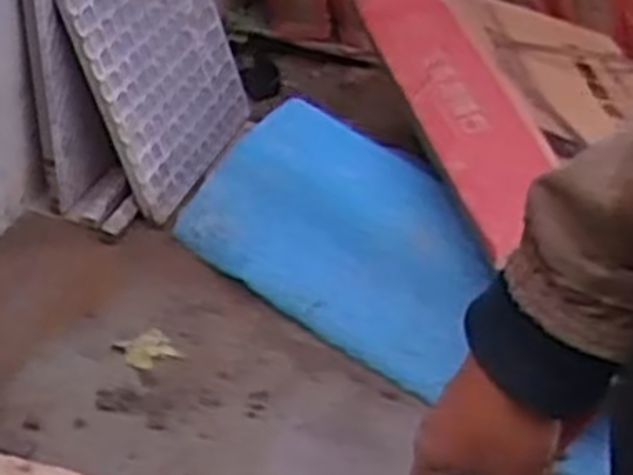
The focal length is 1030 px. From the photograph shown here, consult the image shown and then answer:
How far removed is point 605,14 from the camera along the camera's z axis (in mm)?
1430

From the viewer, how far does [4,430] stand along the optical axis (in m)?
0.902

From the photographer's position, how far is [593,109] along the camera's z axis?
1308 millimetres

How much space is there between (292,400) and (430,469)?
1.167 ft

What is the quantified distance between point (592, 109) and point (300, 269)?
17.23 inches

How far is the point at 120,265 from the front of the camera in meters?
1.094

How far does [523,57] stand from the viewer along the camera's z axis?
1.260 metres

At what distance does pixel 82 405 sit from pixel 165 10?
0.499 meters

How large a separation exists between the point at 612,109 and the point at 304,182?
41.3cm

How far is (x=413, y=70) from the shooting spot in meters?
1.190

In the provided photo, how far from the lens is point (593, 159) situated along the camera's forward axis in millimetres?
527

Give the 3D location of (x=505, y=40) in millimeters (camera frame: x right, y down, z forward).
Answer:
(212, -228, 1251)

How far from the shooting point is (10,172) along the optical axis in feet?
3.609

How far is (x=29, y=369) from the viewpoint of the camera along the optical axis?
0.966 m

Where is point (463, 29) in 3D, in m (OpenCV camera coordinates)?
(0.162, -0.238, 1.223)

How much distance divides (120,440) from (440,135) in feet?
1.495

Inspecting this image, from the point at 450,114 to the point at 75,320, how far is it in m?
0.447

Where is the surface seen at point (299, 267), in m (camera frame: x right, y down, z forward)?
(-0.021, 0.031, 1.098)
